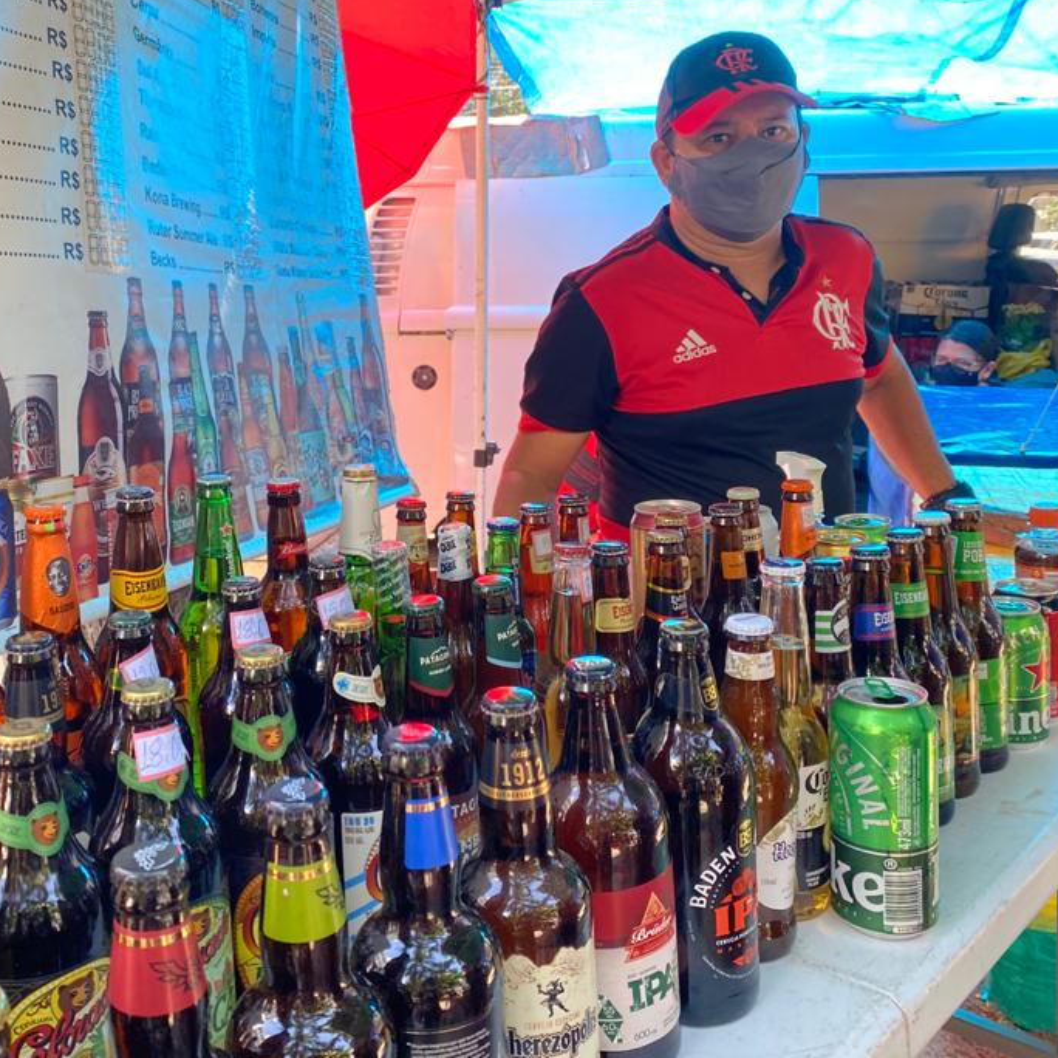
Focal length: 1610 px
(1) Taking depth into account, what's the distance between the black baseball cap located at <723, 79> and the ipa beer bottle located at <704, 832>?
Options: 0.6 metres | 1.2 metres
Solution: 1.2 metres
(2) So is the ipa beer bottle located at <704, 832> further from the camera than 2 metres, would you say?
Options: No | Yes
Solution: No
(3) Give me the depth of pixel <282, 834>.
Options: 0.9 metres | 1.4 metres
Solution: 0.9 metres
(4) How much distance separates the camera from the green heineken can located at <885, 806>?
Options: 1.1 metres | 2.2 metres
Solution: 1.1 metres
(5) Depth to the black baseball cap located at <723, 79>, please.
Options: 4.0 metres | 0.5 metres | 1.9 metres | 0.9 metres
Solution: 1.9 metres
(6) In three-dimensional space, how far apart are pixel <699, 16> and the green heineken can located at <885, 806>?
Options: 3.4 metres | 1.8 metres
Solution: 1.8 metres
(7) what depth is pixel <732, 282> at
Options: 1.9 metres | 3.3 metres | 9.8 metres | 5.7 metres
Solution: 1.9 metres
